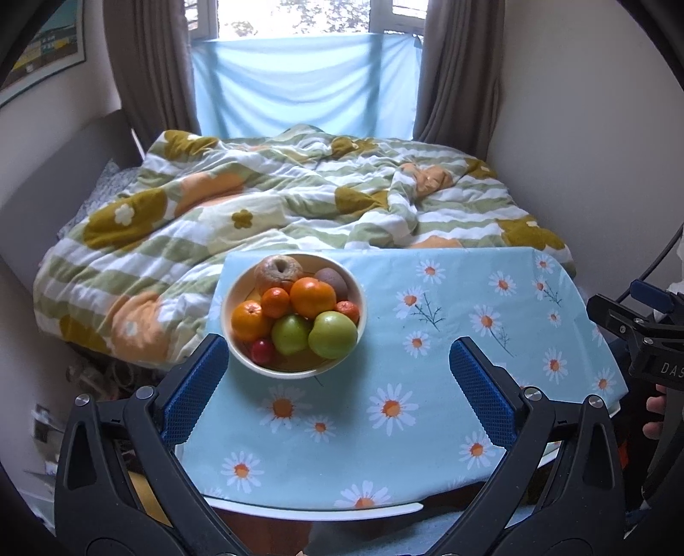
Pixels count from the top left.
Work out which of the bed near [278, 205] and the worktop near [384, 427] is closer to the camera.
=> The worktop
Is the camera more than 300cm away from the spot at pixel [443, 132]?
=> No
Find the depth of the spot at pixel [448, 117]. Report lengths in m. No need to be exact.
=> Approximately 1.23m
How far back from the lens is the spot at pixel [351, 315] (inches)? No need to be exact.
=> Approximately 13in
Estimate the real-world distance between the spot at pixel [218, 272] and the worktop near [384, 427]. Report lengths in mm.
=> Approximately 549mm
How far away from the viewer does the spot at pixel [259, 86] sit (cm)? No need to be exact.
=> Approximately 121cm
